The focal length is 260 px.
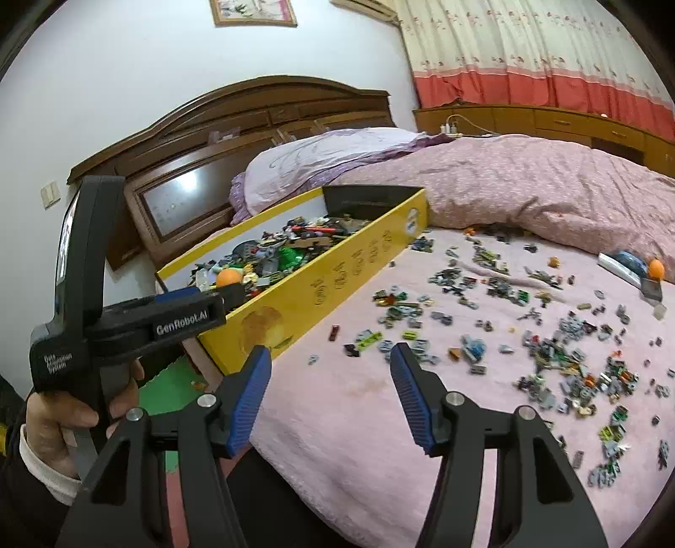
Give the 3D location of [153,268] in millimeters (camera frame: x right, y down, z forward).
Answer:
(-751, -55, 918)

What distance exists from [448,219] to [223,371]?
48.9 cm

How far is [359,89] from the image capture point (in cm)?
143.1

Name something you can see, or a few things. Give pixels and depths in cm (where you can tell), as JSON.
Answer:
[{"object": "long yellow-rimmed box", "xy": [337, 282], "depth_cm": 35.5}, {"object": "small orange ball", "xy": [656, 268]}]

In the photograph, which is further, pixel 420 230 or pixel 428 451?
pixel 420 230

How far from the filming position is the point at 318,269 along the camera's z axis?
31.9 cm

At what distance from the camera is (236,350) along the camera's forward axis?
0.26 meters

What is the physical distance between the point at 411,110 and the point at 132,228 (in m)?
2.42

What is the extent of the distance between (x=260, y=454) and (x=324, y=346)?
14.8cm

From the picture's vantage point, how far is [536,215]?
0.35 meters

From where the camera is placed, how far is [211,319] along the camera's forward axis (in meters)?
0.14

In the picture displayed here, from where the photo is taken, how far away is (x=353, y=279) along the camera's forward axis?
0.38m

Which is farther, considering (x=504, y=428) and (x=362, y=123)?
(x=362, y=123)

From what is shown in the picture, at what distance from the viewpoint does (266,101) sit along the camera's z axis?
1051 millimetres

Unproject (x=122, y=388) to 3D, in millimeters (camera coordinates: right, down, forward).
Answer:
(-128, 66, 111)

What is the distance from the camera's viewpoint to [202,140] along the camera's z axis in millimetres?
897

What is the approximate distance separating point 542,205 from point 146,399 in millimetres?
1477

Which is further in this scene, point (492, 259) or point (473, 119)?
point (473, 119)
